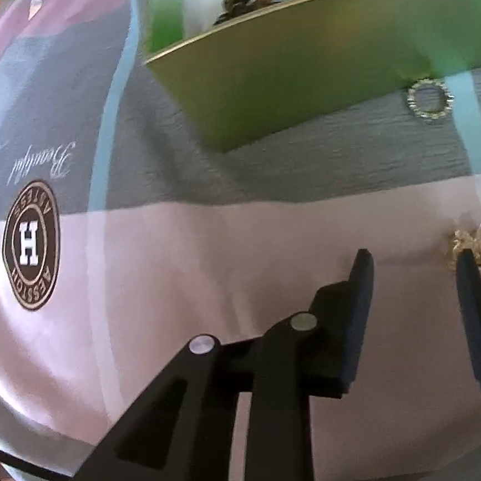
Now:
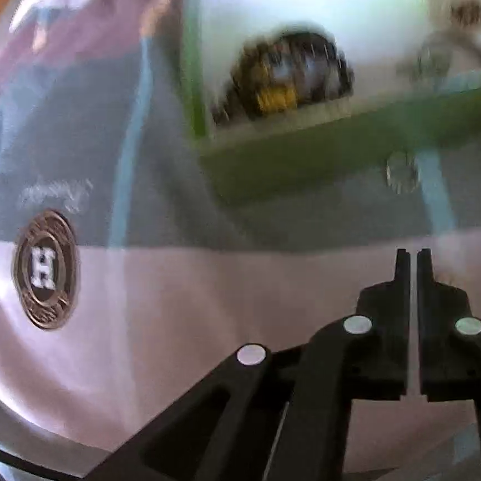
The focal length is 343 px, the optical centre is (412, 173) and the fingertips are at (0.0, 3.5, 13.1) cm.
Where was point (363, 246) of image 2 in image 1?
[383, 191]
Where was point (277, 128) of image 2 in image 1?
[252, 15]
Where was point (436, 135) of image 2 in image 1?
[466, 57]
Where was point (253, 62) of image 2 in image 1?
out of view
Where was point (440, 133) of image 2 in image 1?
[471, 54]
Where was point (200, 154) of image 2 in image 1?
[160, 64]
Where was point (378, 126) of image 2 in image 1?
[392, 26]
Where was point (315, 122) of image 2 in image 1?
[300, 2]
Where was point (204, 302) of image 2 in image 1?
[189, 267]
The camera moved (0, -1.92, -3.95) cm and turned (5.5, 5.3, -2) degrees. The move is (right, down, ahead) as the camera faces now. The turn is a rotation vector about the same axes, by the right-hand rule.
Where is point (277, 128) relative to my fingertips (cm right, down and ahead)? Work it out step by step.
In image 1: (252, 15)
Lens distortion: too large to triangulate
Depth ≈ 12.3 cm
Right of the camera ≈ -5.2 cm
Down from the camera ≈ -1.7 cm
From the fingertips = (right, down, depth) − fingertips = (-5.2, -1.7, 12.3) − (0.0, 3.5, 13.1) = (-5.2, -5.2, -0.8) cm
Between the fingers? no
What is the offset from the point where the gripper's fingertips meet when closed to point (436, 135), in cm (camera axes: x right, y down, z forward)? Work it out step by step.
In image 1: (466, 57)
Lens distortion: too large to triangulate
Depth ≈ 19.8 cm
Right of the camera = (x − centre x) × depth / focal length = (436 − 412) × 19.8 / 343 = 1.4 cm
Down from the camera = (y − centre y) × depth / focal length = (135 − 173) × 19.8 / 343 = -2.2 cm
From the fingertips = (right, down, depth) − fingertips = (1.4, -2.2, 19.8) − (0.0, 3.5, 13.1) = (1.4, -5.7, 6.7) cm
Between the fingers? no
